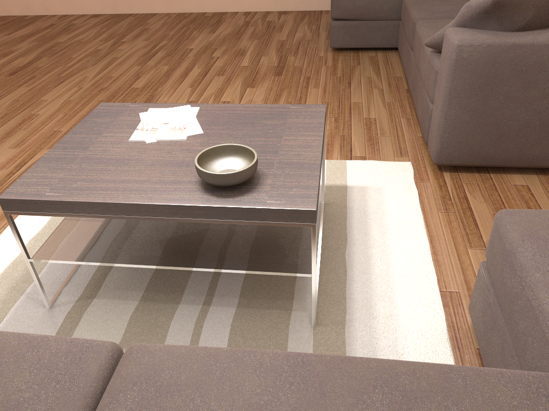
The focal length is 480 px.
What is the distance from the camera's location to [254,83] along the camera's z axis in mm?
4064

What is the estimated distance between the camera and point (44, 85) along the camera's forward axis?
13.9 ft

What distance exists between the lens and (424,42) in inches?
110

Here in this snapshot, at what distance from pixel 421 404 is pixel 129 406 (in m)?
0.59

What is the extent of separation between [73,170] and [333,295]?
1.13 metres

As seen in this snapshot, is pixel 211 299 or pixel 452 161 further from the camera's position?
pixel 452 161

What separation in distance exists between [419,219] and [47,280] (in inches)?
69.5

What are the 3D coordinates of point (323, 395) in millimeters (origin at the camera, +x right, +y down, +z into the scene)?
(98, 384, 960)

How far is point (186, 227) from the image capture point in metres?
1.95

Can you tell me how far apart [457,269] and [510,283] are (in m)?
0.73

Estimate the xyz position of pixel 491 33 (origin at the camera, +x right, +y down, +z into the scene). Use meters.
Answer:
(1.07, -0.85, 2.35)

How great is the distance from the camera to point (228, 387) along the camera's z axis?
988 mm

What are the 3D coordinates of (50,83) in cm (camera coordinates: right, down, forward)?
(-203, -111, 430)

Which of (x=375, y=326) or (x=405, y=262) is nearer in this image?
(x=375, y=326)

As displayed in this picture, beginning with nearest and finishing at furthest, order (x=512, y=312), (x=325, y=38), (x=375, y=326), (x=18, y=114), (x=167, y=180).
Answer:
(x=512, y=312) < (x=167, y=180) < (x=375, y=326) < (x=18, y=114) < (x=325, y=38)

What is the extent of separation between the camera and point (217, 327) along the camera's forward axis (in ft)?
6.05

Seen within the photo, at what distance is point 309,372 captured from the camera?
1013 mm

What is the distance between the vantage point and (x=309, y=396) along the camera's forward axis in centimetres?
96

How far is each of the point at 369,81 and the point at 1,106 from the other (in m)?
3.04

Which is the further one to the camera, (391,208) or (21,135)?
(21,135)

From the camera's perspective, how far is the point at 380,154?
2.94 meters

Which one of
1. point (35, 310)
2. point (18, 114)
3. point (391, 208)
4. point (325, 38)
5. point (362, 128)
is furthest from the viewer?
point (325, 38)

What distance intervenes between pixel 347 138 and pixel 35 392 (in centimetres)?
250
